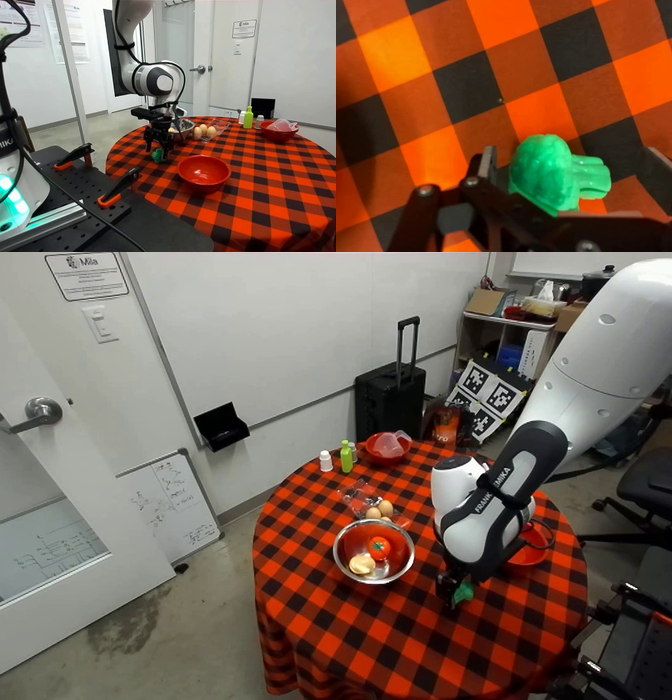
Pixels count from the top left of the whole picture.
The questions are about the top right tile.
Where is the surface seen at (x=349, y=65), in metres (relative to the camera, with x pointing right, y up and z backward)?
(-0.109, 0.043, -0.187)

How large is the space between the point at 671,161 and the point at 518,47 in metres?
0.117

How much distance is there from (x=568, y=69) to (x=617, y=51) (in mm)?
36

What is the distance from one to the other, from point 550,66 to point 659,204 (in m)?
0.107

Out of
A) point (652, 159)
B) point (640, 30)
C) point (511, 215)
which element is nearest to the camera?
point (511, 215)

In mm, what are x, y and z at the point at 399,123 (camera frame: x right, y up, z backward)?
(-74, 2, -187)

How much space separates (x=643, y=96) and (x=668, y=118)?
2.3 centimetres

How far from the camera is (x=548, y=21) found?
17.7 cm

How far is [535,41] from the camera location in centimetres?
17.8

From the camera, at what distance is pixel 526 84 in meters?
0.180

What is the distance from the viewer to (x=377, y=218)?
19.1 centimetres

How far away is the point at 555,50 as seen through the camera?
0.582 ft

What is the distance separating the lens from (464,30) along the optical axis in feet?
0.592

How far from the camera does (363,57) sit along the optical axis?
18.6 centimetres

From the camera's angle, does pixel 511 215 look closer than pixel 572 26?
Yes

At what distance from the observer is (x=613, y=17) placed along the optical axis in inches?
6.83

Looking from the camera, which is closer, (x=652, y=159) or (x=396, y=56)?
(x=652, y=159)
